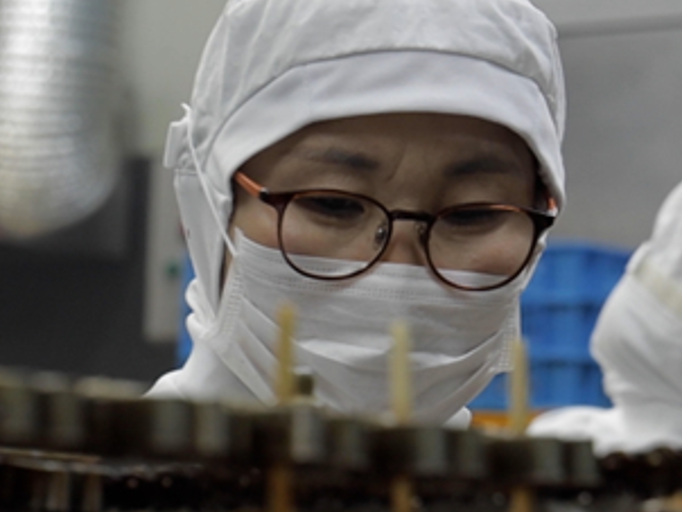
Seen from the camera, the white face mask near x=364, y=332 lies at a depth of 1.2 m.
